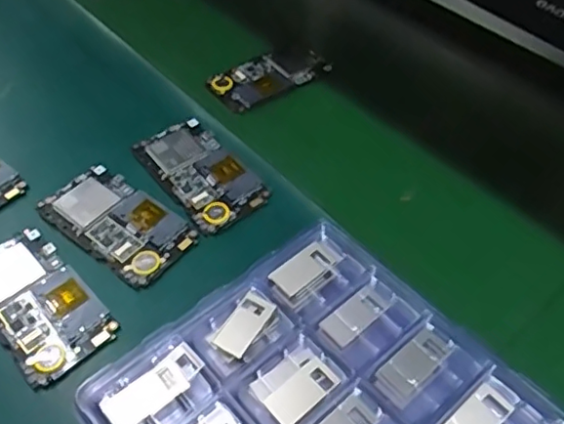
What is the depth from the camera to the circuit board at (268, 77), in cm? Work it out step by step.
Edge pixels: (217, 97), (316, 54)
True size across the line of sight ≈ 11.2 cm
Apparent size = sqrt((316 - 217)^2 + (97 - 54)^2) = 108 px
Focal length ≈ 590 px
Distance from the camera = focal length * true size / apparent size = 590 * 11.2 / 108 = 61.2 cm
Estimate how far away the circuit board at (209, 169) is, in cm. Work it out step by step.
Edge pixels: (164, 129), (242, 217)
True size across the line of sight ≈ 10.1 cm
Apparent size = sqrt((242 - 164)^2 + (217 - 129)^2) = 118 px
Distance from the camera = focal length * true size / apparent size = 590 * 10.1 / 118 = 50.5 cm
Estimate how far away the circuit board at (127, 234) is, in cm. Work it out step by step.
Edge pixels: (68, 183), (173, 263)
True size across the line of sight ≈ 10.6 cm
Apparent size = sqrt((173 - 68)^2 + (263 - 183)^2) = 132 px
Distance from the camera = focal length * true size / apparent size = 590 * 10.6 / 132 = 47.4 cm
